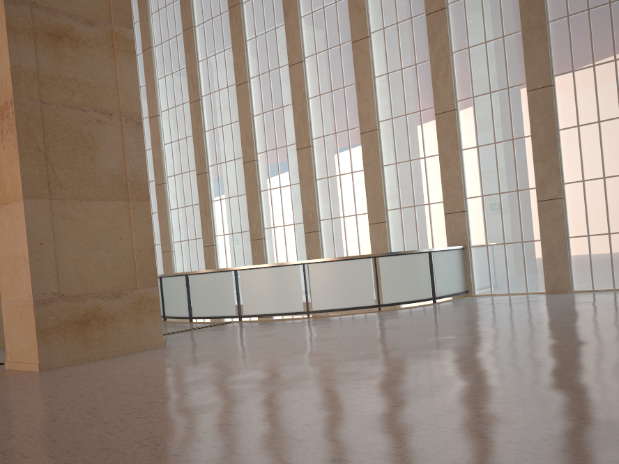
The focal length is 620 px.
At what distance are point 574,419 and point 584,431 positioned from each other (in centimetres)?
40

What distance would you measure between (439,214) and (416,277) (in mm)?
3682

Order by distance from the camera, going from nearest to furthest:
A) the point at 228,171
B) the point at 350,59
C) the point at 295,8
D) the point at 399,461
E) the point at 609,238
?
the point at 399,461 < the point at 609,238 < the point at 350,59 < the point at 295,8 < the point at 228,171

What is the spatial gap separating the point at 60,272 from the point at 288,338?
5126mm

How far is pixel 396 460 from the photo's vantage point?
4.96 meters

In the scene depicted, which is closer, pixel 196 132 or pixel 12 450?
pixel 12 450

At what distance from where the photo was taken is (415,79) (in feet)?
73.6

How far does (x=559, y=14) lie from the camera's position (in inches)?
752

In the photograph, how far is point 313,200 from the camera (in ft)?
83.7

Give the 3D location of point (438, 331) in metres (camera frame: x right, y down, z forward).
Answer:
(2.67, 2.08, 12.66)

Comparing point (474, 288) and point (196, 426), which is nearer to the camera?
point (196, 426)

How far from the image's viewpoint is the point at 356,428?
19.8 ft

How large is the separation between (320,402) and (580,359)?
148 inches

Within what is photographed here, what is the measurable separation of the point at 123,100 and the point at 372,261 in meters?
11.9

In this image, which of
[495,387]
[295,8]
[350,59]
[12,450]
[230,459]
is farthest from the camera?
[295,8]

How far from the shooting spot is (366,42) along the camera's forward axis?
23630mm

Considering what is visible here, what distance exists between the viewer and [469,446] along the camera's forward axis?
511 cm

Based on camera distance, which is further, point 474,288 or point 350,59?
point 350,59

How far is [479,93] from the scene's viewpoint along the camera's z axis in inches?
820

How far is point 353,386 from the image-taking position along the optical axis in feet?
26.4

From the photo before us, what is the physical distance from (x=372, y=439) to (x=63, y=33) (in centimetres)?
1193

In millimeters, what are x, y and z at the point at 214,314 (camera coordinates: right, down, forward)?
(-3143, 2735, 20375)

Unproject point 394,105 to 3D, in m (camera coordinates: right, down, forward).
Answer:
(3.14, -4.67, 23.04)
